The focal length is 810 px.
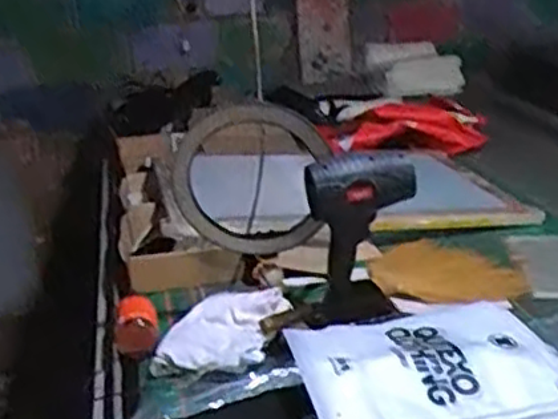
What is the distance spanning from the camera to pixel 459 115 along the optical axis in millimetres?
2490

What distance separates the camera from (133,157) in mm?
2359

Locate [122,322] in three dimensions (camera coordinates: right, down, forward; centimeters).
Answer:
(-24.2, 17.5, 127.2)

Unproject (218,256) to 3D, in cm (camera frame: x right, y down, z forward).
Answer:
(-11.1, 8.6, 150.4)

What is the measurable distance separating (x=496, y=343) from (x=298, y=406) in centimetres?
27.7

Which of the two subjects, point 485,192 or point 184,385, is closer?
point 184,385

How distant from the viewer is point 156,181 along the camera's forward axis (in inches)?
91.56

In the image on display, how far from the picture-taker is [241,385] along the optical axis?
1.17 meters

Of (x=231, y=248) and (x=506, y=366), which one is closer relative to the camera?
(x=506, y=366)

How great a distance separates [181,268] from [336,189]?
0.41m

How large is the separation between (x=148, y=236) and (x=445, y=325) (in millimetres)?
856

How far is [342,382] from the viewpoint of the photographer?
0.99 meters

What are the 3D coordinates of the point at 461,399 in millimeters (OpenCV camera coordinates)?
(217, 226, 961)

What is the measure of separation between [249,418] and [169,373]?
201mm

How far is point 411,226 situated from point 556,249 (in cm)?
28.7

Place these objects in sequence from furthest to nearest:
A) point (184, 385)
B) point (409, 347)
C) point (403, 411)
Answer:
point (184, 385) → point (409, 347) → point (403, 411)

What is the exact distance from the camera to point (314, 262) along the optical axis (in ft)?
4.69

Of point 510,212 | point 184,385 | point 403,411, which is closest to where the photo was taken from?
point 403,411

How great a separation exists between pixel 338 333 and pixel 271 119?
39.7 centimetres

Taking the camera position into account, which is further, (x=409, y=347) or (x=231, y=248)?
(x=231, y=248)

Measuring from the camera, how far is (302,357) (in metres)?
1.07

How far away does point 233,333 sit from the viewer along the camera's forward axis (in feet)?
4.08

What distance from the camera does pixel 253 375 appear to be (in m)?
1.19
